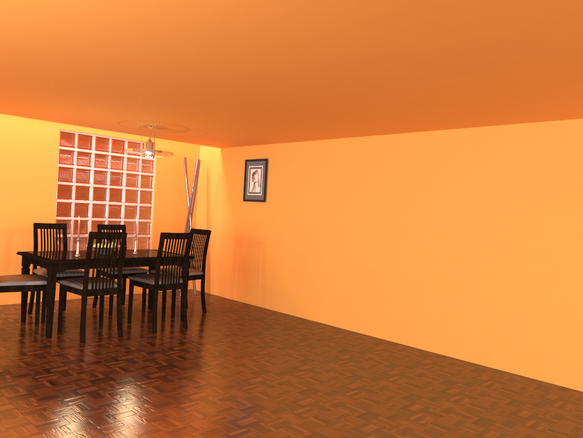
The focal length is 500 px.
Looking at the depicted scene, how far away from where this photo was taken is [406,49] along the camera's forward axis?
2075 millimetres

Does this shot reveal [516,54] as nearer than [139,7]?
No

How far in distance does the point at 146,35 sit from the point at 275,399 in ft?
6.33

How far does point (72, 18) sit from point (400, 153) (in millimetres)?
2837

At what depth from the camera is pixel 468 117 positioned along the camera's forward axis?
335 cm

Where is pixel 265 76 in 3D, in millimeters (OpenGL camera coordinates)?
(-137, 736, -2616)

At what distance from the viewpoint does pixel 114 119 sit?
13.9 ft

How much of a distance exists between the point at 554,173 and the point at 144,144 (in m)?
3.27

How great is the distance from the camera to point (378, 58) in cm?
221

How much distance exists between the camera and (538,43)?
1.92 meters

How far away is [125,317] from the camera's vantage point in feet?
14.7

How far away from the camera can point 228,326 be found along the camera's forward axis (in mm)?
4381

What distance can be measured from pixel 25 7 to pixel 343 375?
8.50ft

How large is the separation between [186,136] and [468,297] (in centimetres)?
303

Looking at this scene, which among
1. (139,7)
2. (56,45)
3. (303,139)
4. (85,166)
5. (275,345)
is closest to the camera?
(139,7)

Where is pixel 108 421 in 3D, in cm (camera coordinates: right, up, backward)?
(-86, -95, -237)

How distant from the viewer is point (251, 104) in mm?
3334

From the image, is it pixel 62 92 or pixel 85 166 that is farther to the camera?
pixel 85 166

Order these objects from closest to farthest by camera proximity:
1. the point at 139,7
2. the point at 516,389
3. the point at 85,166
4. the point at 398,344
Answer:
the point at 139,7
the point at 516,389
the point at 398,344
the point at 85,166

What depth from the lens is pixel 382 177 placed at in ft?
14.0

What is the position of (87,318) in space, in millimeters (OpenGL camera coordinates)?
(-1773, -863, -4386)

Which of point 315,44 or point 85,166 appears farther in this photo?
point 85,166

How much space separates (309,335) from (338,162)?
157 centimetres
